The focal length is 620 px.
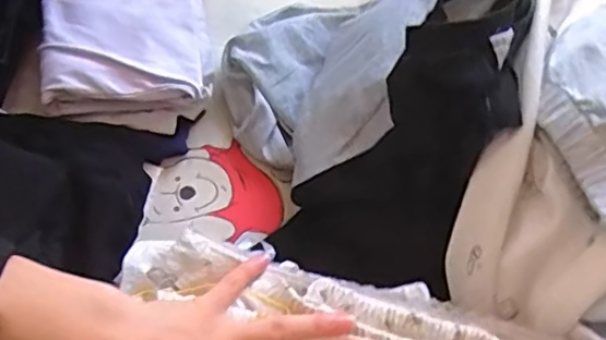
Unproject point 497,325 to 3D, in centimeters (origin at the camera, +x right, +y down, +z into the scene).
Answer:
(12.2, 10.1, 43.2)

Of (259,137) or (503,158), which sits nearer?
(503,158)

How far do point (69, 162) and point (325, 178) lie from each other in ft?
0.66

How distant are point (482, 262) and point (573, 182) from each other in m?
0.07

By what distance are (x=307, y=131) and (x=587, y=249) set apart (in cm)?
21.0

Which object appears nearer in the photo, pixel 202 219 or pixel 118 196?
pixel 118 196

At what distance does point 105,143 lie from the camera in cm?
50.8

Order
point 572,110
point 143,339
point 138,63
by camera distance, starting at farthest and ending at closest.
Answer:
point 138,63, point 572,110, point 143,339

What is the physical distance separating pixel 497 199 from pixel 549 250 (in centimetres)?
4.4

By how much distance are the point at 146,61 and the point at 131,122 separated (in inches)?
2.22

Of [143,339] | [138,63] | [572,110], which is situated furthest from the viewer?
[138,63]

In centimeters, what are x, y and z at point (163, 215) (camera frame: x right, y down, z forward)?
(-11.9, 3.9, 52.0)

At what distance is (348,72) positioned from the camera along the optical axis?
0.52m

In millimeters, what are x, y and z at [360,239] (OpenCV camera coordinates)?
(46, 59, 547)

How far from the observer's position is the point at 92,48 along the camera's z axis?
0.51 meters

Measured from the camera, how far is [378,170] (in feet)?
1.60

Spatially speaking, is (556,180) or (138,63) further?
(138,63)

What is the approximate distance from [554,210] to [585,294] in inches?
2.14

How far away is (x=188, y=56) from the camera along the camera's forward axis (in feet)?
1.69

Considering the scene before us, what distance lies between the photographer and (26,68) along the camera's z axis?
0.53 metres

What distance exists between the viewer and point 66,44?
1.643 feet

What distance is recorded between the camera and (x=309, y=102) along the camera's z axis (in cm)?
52.8

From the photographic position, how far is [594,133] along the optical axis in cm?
42.2
